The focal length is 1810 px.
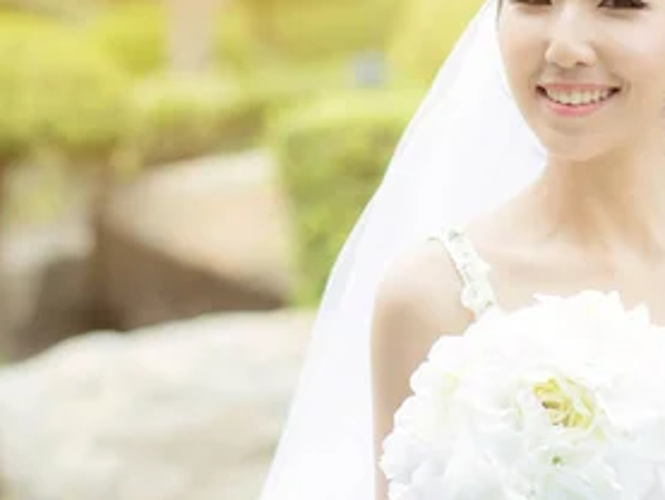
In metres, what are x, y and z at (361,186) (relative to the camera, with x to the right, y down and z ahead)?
(0.14, -0.31, 8.89)

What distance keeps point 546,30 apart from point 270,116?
11.1 m

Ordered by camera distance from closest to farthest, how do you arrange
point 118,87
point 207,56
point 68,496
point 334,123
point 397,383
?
1. point 397,383
2. point 68,496
3. point 334,123
4. point 118,87
5. point 207,56

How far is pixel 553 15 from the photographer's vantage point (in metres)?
2.28

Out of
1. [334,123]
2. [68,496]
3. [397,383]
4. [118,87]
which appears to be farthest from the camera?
[118,87]

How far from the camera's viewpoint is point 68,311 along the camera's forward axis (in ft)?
36.4

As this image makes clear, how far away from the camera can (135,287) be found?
10.8m

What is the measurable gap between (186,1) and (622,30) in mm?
13699

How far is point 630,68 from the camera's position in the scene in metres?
2.28

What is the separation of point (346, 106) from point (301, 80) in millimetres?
5507

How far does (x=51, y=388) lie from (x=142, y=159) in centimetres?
605

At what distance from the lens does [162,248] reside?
10594 mm

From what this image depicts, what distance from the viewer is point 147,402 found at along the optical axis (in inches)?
258

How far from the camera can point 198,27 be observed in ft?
51.6

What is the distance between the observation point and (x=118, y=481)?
20.4 feet

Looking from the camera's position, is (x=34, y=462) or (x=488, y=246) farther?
(x=34, y=462)

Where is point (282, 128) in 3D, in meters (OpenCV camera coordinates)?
(-0.26, -0.62, 9.19)

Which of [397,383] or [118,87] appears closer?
[397,383]

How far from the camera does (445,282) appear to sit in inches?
95.6

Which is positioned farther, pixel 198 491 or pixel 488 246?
pixel 198 491

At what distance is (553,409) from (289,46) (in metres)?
16.9

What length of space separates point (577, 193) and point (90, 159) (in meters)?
8.49

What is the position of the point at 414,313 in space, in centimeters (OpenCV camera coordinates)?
(11, 8, 241)
